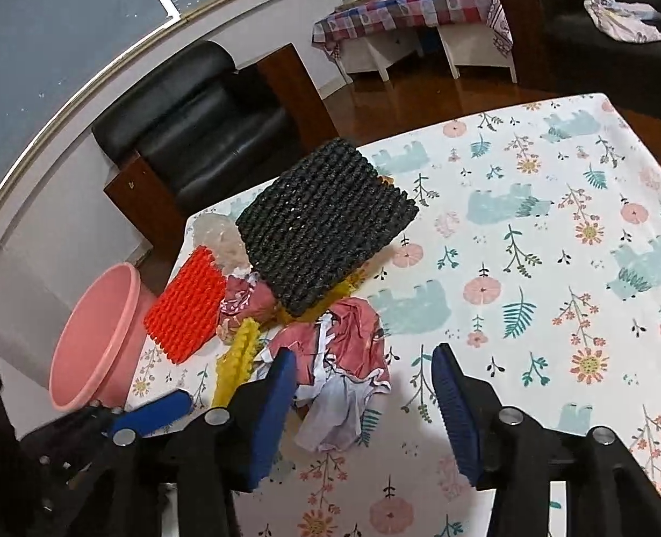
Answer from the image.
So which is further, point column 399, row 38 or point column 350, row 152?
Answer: Point column 399, row 38.
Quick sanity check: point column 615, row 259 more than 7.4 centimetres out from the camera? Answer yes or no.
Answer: yes
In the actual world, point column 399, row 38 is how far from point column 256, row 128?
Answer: 132.5 centimetres
